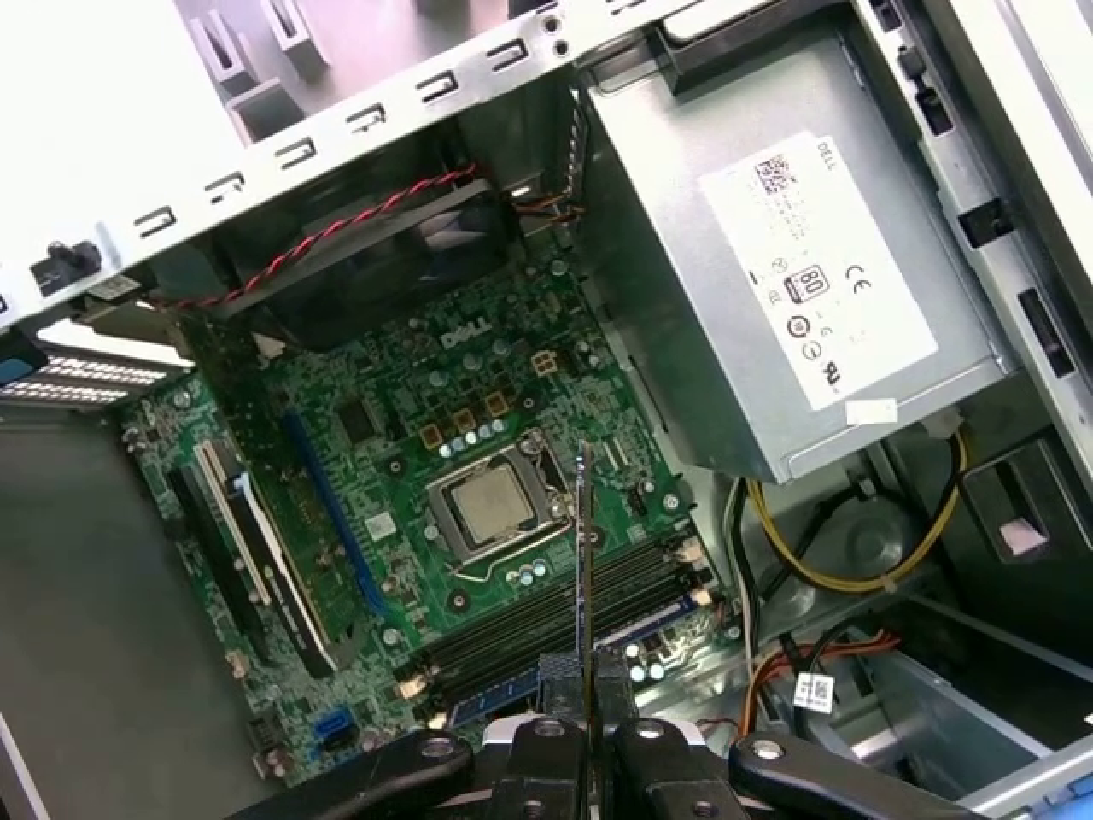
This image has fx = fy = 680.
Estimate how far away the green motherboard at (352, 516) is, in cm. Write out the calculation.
True span ≈ 24.2 cm
Endpoints: (193, 582), (634, 400)
Span in the image = √((634 − 193)² + (582 − 400)²) = 477 px
Distance = focal length × true span / span in the image = 680 × 24.2 / 477 = 34.5 cm
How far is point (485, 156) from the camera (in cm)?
24.4
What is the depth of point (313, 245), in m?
0.201
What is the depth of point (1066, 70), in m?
0.185
